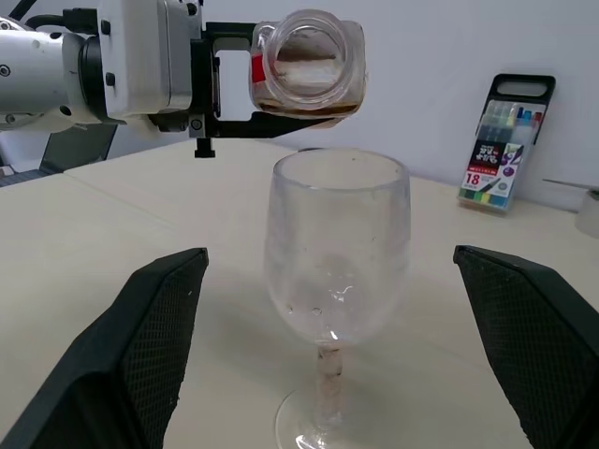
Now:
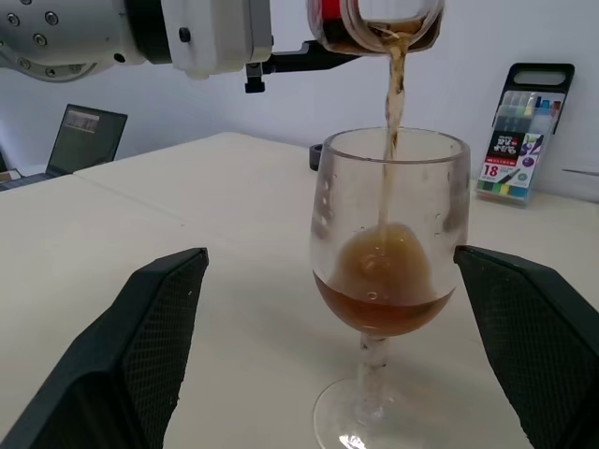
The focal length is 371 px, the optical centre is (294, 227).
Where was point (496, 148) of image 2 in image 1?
[478, 157]
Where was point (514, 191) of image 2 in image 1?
[494, 200]
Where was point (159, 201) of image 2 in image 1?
[146, 203]
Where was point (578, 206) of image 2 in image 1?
[557, 215]
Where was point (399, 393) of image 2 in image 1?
[359, 398]
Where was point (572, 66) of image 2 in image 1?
[553, 78]
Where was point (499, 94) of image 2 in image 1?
[483, 104]
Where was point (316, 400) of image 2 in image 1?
[279, 404]
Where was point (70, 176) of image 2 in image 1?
[61, 175]
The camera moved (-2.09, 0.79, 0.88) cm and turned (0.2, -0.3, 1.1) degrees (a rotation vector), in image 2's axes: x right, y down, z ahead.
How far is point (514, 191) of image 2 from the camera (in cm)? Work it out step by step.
Same point in image 1: (494, 200)
Lens distortion: small
With the camera's turn undone = (494, 200) rotated by (-0.2, 0.3, -1.1) degrees = (496, 197)
Parallax in x = 496 - 514 = -18 px
Pixels from centre = 496 - 294 = 202 px
Depth = (focal length * move right - pixels from centre * move ahead) / parallax = (371 * (-2.09) - 202 * 0.88) / (-18) = (-775.39 - 177.76) / (-18) = -953.15 / (-18) = 53.0 cm
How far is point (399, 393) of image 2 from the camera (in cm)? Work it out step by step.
Same point in image 1: (359, 398)
Lens distortion: small
With the camera's turn undone = (359, 398) rotated by (-0.2, 0.3, -1.1) degrees = (364, 398)
Parallax in x = 364 - 399 = -35 px
Pixels from centre = 364 - 294 = 70 px
Depth = (focal length * move right - pixels from centre * move ahead) / parallax = (371 * (-2.09) - 70 * 0.88) / (-35) = (-775.39 - 61.6) / (-35) = -836.99 / (-35) = 23.9 cm
